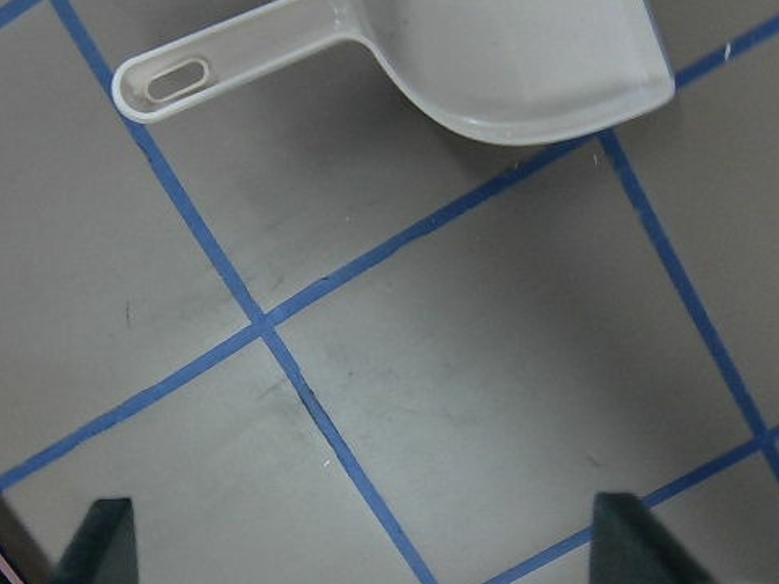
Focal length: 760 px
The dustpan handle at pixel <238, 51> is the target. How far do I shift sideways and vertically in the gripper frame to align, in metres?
You'd move 0.051 m left and 0.122 m up.

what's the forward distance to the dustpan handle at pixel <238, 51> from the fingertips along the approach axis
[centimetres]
24.5 cm along the approach axis.

